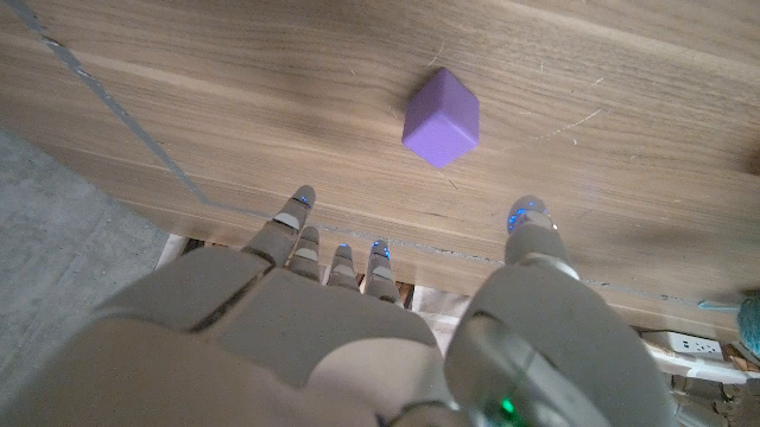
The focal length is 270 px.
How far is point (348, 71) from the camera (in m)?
0.203
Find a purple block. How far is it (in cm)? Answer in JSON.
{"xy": [442, 116], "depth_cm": 17.3}
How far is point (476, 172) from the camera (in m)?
0.277
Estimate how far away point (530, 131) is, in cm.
22.2
